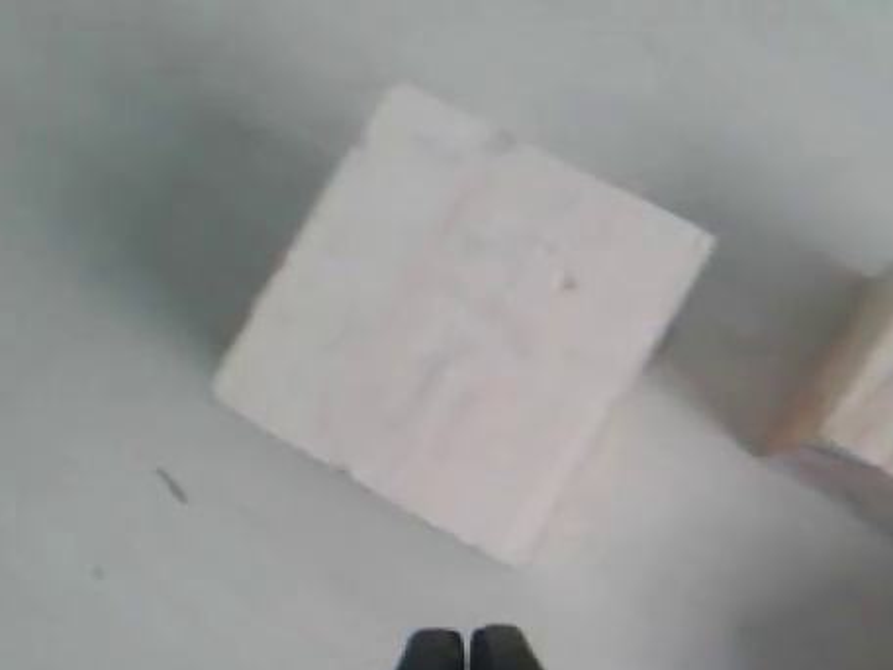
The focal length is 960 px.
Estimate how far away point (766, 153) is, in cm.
28.0
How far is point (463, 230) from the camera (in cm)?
20.5
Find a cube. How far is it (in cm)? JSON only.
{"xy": [469, 298], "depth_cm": 20.2}
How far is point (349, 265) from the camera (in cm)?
20.5
